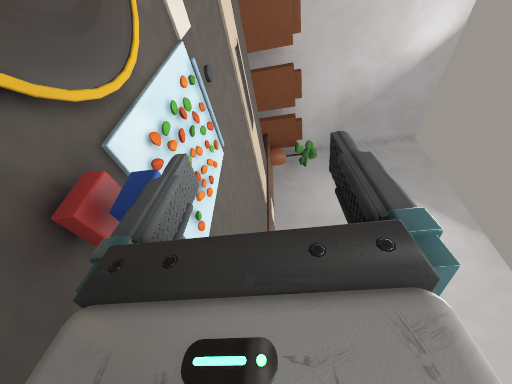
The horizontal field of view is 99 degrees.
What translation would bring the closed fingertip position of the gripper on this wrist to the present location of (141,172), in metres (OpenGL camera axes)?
(-0.100, -0.005, -0.036)

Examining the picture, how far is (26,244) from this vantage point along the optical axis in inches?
6.33

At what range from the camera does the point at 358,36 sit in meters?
2.372

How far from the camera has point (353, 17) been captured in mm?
2248

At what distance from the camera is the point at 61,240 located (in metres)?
0.185

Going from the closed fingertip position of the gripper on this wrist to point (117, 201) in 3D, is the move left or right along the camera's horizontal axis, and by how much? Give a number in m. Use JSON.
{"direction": "left", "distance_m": 0.109}

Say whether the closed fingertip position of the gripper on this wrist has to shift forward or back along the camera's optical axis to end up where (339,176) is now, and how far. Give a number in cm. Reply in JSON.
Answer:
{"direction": "back", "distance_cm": 2.6}

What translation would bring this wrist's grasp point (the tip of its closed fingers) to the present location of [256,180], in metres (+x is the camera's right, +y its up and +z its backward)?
(0.001, 0.051, -1.238)

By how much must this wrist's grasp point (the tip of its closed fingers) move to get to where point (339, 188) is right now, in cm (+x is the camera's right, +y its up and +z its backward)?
(4.7, -1.9, 2.4)

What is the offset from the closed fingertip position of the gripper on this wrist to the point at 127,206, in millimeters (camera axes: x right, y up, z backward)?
(-98, -32, -12)

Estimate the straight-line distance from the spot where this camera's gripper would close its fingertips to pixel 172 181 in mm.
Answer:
59

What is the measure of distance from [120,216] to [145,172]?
41 millimetres

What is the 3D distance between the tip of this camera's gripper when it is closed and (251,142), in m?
1.173

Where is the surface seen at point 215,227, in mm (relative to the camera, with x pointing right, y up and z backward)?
(-104, -91, -563)

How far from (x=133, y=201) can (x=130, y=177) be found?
0.100 feet

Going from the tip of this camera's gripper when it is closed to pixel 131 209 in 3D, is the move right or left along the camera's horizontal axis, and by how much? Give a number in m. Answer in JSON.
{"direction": "left", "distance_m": 0.063}

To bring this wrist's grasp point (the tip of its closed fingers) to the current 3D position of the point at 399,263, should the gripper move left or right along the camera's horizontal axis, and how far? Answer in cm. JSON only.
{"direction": "right", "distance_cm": 3.3}

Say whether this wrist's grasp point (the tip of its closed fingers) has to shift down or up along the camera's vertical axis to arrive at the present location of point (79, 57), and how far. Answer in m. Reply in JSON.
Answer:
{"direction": "up", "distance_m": 0.102}

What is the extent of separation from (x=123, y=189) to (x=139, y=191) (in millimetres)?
16

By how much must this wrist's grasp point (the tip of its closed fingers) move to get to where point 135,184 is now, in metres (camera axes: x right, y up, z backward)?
(-0.100, -0.015, -0.027)
